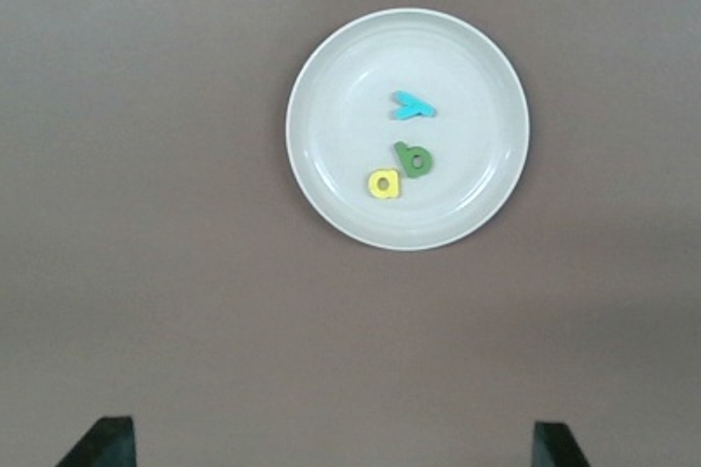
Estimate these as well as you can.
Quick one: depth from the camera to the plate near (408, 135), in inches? Roughly 22.5 in
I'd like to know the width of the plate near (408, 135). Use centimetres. Roughly 19.8 cm
